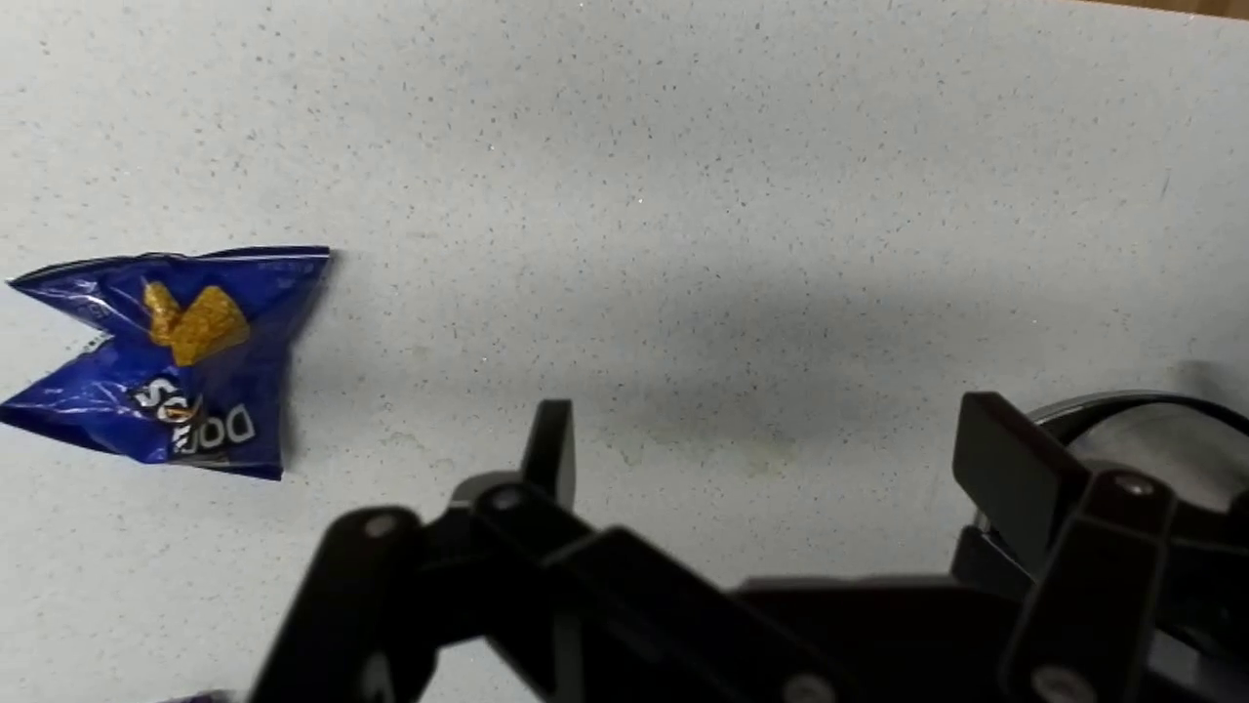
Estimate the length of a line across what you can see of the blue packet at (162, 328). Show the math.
Real size ≈ 10.9 cm
Endpoints: (145, 463), (172, 253)
Size in pixels = √((172 − 145)² + (463 − 253)²) = 212 px
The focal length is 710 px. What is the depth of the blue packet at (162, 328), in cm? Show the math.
Depth = focal length × real size / size in pixels = 710 × 10.9 / 212 = 36.5 cm
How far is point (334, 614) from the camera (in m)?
0.087
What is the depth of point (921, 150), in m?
0.429
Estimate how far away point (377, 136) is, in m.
0.390
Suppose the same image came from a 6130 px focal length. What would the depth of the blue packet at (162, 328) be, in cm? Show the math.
Depth = focal length × real size / size in pixels = 6130 × 10.9 / 212 = 315.2 cm
